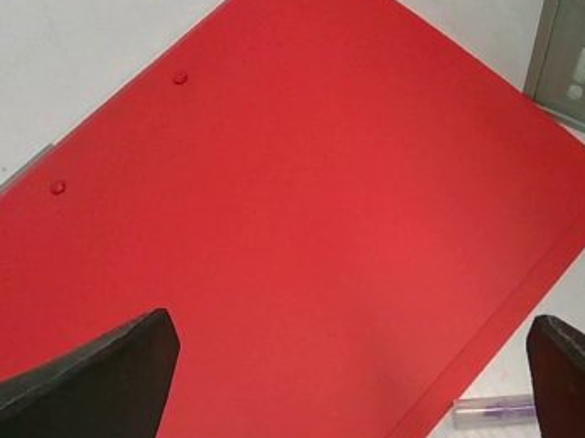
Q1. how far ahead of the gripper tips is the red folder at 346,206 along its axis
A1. 6 inches.

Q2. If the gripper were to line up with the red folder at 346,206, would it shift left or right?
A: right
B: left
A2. B

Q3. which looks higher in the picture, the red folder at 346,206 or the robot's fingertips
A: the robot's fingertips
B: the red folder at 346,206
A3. B

